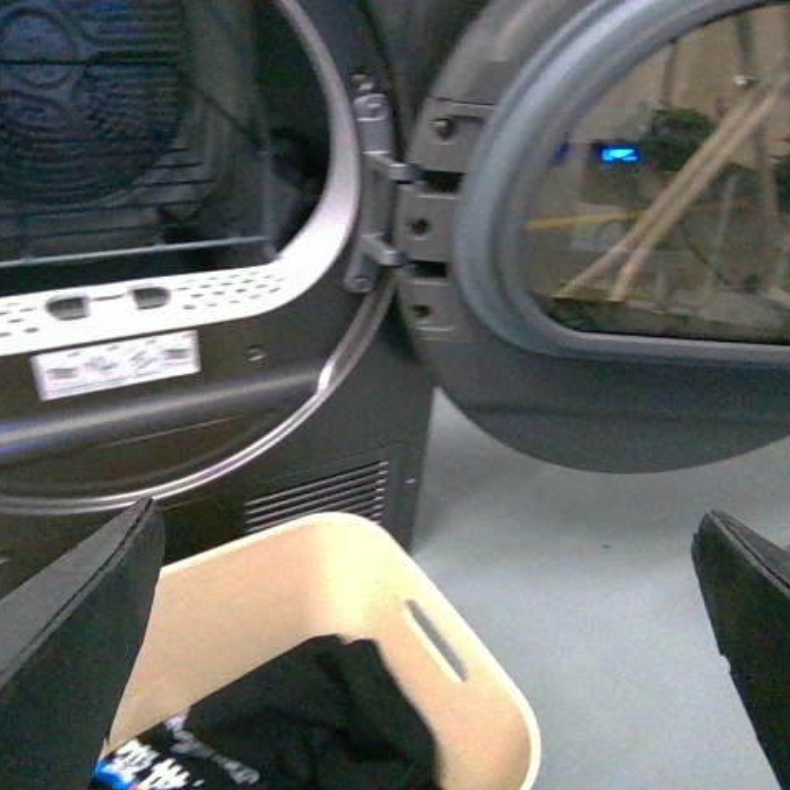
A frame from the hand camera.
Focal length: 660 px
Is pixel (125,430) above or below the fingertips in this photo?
Above.
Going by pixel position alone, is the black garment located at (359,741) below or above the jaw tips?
Below.
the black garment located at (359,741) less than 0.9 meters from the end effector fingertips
Yep.
